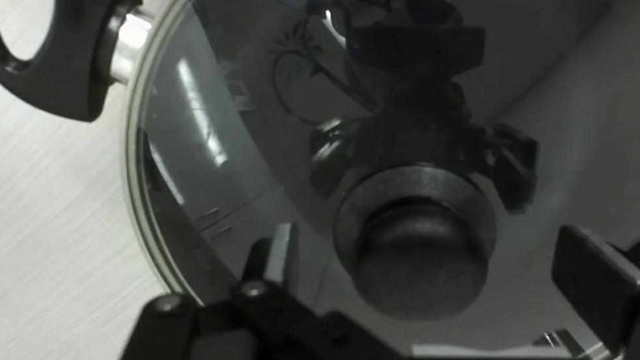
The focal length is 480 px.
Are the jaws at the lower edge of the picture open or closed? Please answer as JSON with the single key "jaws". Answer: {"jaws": "open"}
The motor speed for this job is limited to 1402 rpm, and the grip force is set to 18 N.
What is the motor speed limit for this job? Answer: The motor speed limit is 1402 rpm.
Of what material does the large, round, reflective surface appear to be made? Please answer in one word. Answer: Glass
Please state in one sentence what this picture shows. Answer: The picture shows a close view from above of a pot with a shiny, round lid and a dark central knob, resting on a pale surface, with the dark jaws of a gripper in the foreground.
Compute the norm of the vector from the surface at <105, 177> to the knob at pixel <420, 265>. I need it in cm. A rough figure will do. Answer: 28 centimetres
